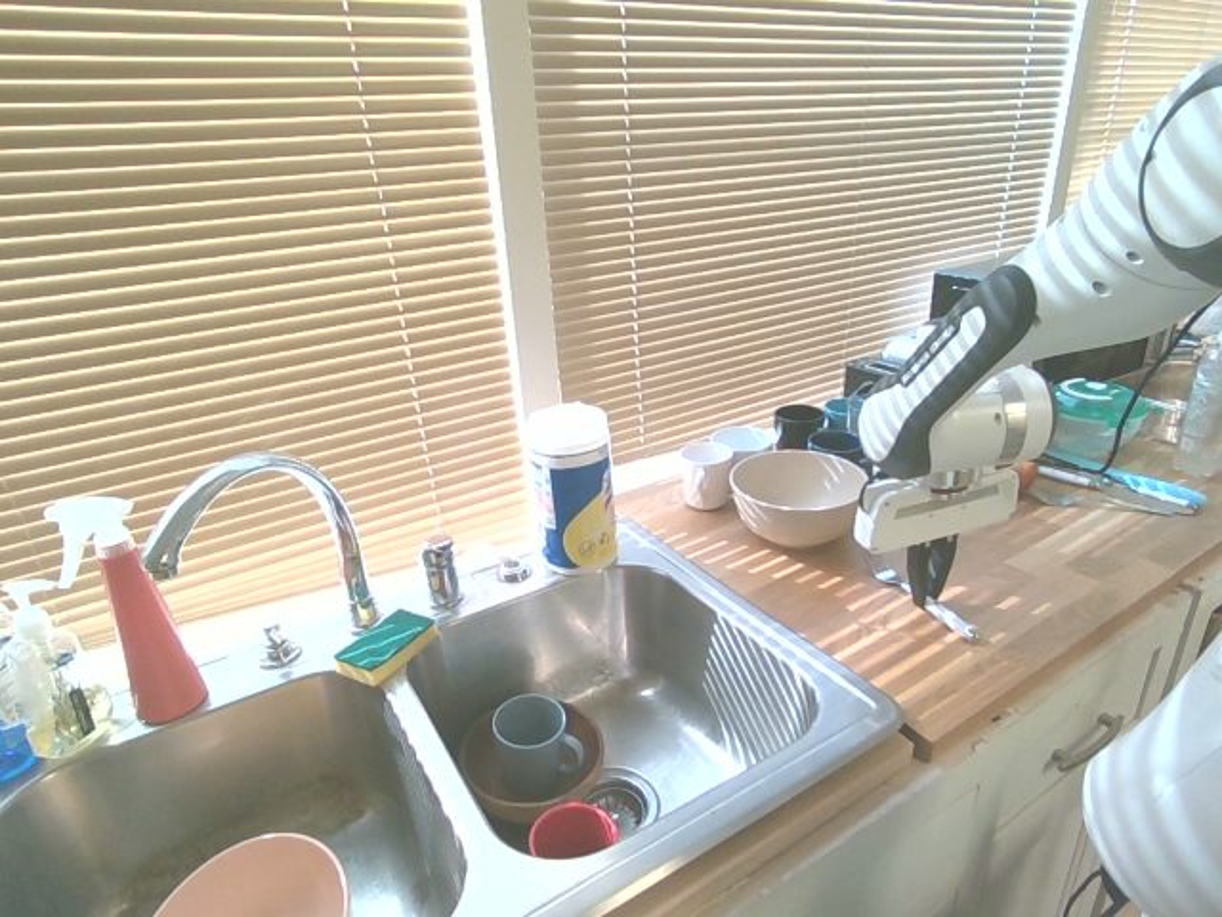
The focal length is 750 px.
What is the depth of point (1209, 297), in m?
0.486
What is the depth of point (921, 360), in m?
0.637
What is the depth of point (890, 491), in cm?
81.8
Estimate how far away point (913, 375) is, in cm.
64.9
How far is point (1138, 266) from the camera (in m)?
0.472
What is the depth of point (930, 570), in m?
0.884
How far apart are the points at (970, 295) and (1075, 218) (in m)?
0.087
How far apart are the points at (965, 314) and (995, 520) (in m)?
0.385
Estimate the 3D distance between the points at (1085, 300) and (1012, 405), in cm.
18.5
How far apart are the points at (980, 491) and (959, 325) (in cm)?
33.6
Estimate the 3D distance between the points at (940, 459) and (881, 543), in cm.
17.4
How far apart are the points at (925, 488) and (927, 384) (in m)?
0.230
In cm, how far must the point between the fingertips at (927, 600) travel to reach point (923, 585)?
3.9
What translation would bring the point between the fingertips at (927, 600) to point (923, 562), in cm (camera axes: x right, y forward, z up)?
-2.1, -4.0, 5.2
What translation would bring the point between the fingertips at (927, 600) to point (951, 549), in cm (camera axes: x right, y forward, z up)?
1.5, -3.5, 6.7
